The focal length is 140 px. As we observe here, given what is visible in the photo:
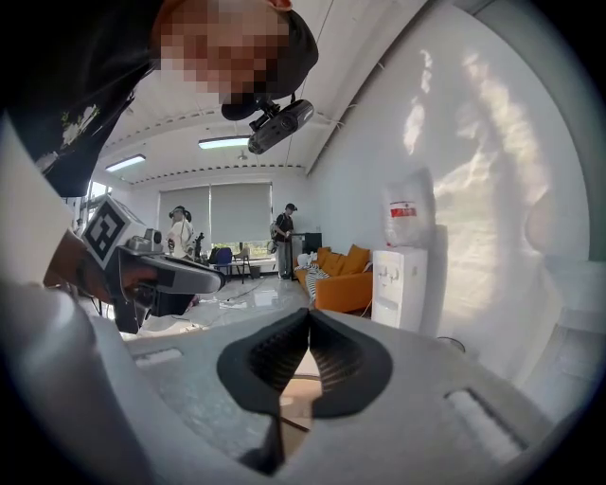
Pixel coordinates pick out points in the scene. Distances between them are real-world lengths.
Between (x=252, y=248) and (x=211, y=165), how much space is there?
8.507ft

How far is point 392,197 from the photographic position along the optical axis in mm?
905

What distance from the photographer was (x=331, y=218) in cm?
267.2

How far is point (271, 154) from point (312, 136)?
3.810 feet

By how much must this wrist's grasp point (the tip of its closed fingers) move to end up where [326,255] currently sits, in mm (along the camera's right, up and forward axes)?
(400, -305, 2543)

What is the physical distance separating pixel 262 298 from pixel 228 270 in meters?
1.754

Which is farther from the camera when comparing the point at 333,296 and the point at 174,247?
the point at 174,247

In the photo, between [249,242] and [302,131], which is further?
[249,242]

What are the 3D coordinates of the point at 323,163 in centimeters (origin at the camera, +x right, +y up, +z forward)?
(39.4, 161.9, 291.7)

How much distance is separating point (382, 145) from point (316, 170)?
7.618ft

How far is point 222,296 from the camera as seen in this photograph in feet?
7.777

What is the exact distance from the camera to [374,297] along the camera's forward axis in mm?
1047

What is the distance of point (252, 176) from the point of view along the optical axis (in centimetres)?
379.4

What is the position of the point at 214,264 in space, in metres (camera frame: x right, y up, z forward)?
(-2.399, -0.748, 3.314)

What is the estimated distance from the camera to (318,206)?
3390mm

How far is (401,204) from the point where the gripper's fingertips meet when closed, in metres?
1.046

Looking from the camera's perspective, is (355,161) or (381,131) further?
(355,161)

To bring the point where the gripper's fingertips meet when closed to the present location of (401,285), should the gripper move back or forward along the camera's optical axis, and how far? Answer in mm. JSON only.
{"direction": "forward", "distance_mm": 688}

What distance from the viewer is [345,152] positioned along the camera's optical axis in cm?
198.2

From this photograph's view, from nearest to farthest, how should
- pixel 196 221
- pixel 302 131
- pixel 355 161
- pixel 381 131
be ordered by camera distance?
pixel 381 131, pixel 355 161, pixel 302 131, pixel 196 221

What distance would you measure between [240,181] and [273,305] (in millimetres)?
3461

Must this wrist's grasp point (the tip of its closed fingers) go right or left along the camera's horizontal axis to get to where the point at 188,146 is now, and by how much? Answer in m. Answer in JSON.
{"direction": "left", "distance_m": 2.459}

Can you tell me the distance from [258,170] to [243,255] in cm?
240.4

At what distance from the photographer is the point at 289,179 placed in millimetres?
3977

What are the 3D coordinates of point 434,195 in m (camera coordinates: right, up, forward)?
(0.925, 0.294, 0.788)

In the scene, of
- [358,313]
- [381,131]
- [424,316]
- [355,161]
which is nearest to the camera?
[424,316]

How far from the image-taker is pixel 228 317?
5.362 ft
